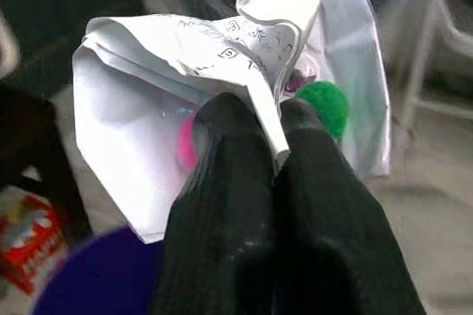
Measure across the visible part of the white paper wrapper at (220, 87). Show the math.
Real span ≈ 9.0 cm
Edges: (76, 129), (377, 43)
Apparent span = √((377 - 76)² + (129 - 43)²) = 313 px
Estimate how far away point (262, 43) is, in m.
0.11
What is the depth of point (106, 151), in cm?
10.8
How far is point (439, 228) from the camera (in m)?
0.93
